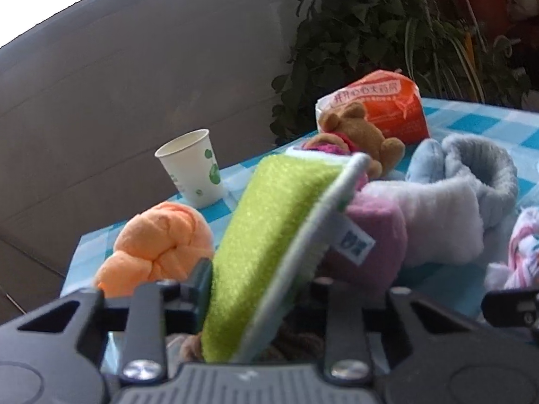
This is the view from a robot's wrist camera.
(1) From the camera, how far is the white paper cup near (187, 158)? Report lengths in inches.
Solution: Approximately 15.6 inches
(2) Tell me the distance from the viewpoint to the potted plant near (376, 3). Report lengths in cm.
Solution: Approximately 69.2 centimetres
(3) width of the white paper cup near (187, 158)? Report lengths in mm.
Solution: Approximately 57 millimetres
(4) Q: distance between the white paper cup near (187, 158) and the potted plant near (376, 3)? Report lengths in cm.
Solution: Approximately 60.4 centimetres
